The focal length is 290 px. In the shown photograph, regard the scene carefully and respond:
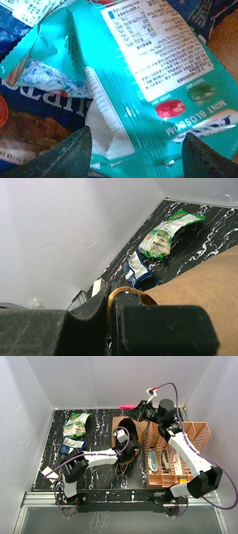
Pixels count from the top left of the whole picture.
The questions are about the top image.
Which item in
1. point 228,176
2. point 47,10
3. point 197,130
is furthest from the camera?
point 47,10

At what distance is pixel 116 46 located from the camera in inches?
6.54

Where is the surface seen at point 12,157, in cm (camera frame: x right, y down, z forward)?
(-6.4, 4.2, 17.7)

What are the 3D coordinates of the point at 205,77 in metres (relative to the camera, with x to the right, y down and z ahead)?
(0.051, -0.007, 0.167)

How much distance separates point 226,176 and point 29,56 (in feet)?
0.45

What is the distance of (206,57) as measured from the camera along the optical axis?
17.3 centimetres

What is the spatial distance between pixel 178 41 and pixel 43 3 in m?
0.09

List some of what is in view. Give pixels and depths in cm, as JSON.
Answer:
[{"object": "teal packet", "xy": [158, 71], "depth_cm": 16.4}]

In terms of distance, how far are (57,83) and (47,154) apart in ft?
0.27

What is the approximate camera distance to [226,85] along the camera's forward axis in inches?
6.56

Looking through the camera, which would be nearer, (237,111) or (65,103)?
(237,111)

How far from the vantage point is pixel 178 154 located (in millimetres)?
161

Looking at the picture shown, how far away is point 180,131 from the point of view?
0.515 ft

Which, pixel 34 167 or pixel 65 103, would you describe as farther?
pixel 65 103

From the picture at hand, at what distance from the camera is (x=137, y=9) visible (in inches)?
6.88

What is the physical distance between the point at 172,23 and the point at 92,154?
92 mm

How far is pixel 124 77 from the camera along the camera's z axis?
16.3 cm

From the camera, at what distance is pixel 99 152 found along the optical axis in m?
0.16
